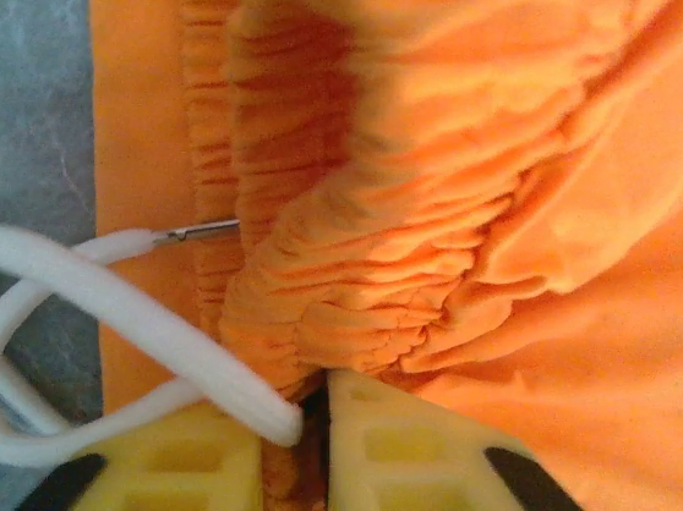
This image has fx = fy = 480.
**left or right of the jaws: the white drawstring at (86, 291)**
From what I can see, left.

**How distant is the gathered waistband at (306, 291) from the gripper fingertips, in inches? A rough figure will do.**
About 1 in.

